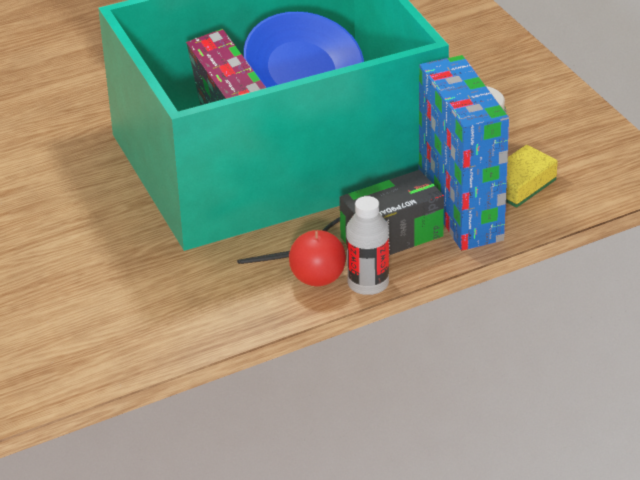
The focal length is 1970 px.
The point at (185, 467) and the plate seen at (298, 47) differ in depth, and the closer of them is the plate seen at (298, 47).
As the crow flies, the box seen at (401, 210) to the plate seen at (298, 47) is 1 ft.
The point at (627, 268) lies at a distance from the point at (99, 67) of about 4 ft.
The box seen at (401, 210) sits 9 ft from the camera.
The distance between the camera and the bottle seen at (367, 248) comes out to 8 ft.
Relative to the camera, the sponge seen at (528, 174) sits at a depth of 9 ft.
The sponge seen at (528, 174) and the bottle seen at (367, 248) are 1 ft apart.
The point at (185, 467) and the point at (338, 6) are 3 ft apart.
